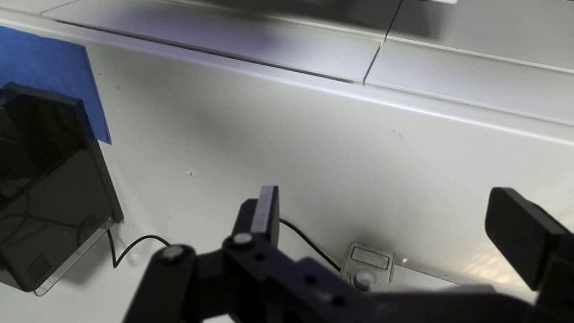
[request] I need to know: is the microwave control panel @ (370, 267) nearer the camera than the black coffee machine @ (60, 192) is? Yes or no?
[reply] yes
